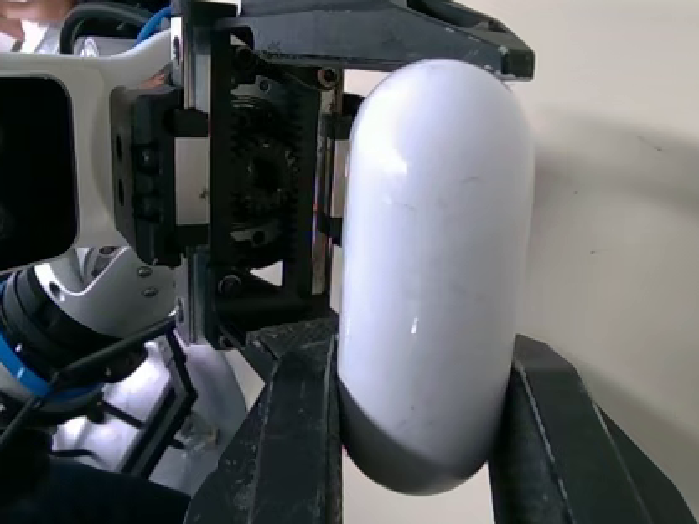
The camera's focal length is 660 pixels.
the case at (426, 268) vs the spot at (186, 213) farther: The spot at (186, 213)
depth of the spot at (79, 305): 25.9 cm
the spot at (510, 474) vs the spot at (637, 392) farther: The spot at (637, 392)
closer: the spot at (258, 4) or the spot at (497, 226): The spot at (497, 226)
